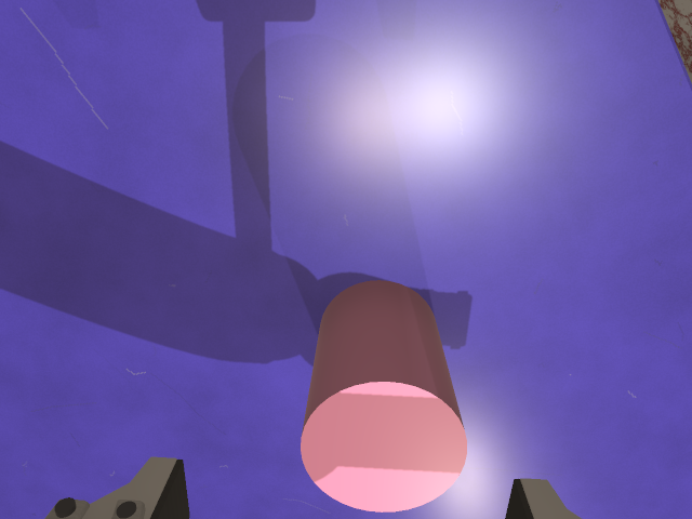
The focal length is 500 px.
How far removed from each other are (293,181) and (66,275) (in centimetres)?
11.8

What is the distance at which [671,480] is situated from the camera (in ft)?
0.88

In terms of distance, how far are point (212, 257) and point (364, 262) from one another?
6.9 cm

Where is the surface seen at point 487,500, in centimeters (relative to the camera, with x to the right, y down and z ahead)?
(7.8, 13.3, 27.7)

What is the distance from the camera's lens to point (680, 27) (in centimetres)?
81.4

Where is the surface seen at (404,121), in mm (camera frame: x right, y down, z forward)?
(24, -56, 203)

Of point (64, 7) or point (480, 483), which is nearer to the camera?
point (64, 7)

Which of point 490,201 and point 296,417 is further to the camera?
point 296,417

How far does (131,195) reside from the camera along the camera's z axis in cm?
21.8

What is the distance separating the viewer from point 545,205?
0.700 ft

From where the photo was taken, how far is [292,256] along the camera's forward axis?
227mm

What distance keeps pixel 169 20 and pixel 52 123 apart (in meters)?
0.07

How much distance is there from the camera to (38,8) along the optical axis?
7.54 inches

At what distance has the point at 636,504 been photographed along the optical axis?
10.80 inches

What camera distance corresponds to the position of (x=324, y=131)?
0.673 ft

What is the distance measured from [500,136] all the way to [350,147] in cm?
6.1

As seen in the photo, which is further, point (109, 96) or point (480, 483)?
point (480, 483)
